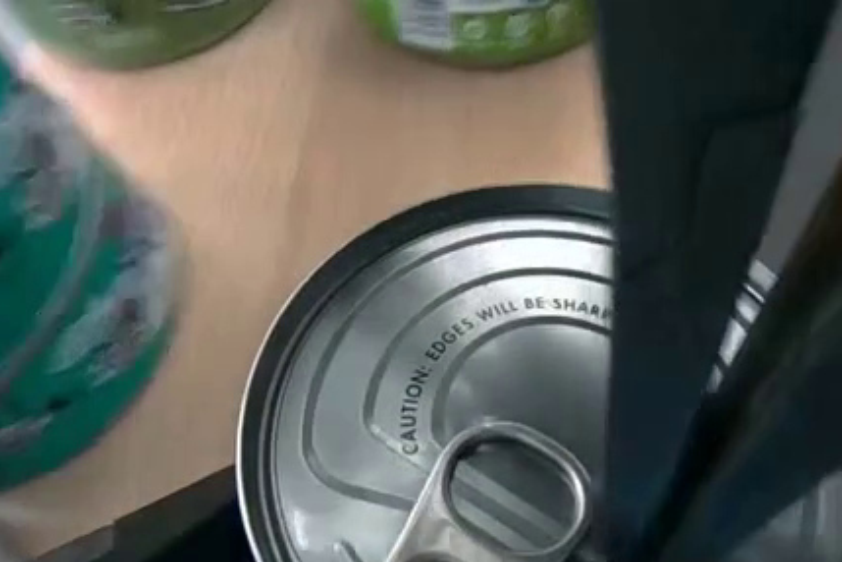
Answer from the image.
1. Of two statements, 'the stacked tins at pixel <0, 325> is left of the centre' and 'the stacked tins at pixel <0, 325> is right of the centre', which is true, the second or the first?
the first
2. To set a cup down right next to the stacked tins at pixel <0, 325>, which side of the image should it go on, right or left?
left
